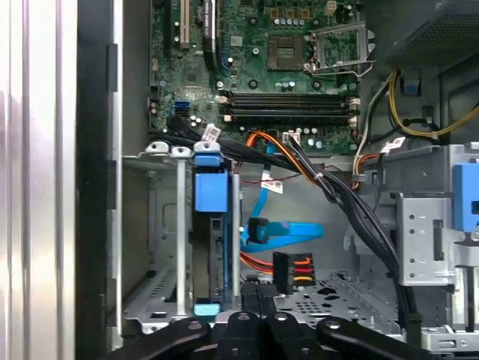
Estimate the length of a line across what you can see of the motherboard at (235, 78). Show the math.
Actual size ≈ 24.5 cm
Opposite edges: (150, 78), (359, 78)
Size in the image = 359 - 150 = 209 px
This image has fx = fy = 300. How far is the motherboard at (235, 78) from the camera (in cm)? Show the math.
Depth = focal length * actual size / size in the image = 300 * 24.5 / 209 = 35.2 cm
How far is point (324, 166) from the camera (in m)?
0.351
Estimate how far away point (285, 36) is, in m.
0.349
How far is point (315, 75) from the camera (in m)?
0.346
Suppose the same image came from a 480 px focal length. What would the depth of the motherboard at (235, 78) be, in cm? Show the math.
Depth = focal length * actual size / size in the image = 480 * 24.5 / 209 = 56.3 cm
